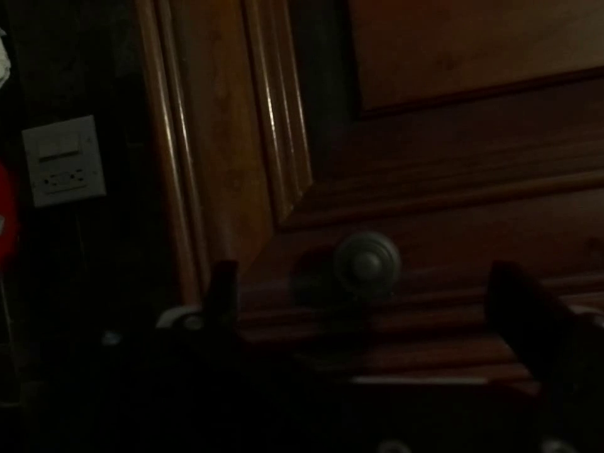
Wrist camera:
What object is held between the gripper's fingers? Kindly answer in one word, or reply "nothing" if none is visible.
Nothing
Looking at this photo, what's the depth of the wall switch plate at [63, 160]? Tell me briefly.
About 63.4 centimeters from the camera.
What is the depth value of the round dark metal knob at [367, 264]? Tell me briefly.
That's 18.7 centimeters.
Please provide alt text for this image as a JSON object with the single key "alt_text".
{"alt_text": "A dimly lit view of a reddish-brown wooden panel with a round knob, beside a dark wall bearing a pale electrical plate, with dark gripper fingers in the foreground."}
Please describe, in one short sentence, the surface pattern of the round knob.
The knob has concentric circular rings around a raised centre.
